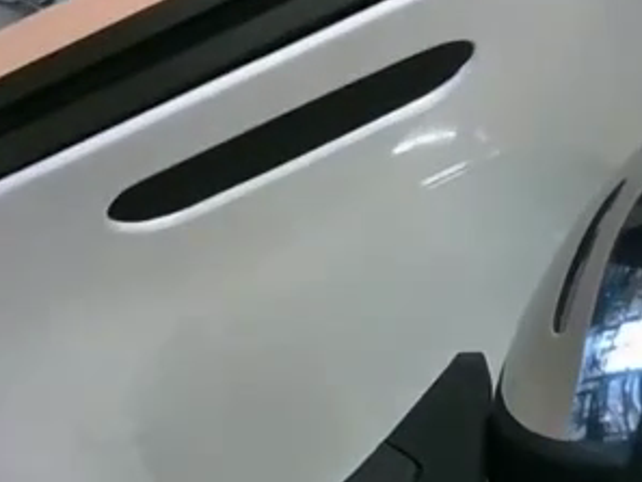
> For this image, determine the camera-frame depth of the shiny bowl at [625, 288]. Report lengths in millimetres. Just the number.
66
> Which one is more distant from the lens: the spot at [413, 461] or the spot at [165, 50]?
spot at [165, 50]
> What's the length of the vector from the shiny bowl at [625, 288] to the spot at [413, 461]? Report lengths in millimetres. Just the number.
28
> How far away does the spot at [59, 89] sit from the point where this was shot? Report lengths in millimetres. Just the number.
157
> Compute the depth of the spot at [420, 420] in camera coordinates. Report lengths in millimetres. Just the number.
79
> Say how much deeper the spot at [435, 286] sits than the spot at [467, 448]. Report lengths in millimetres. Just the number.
72
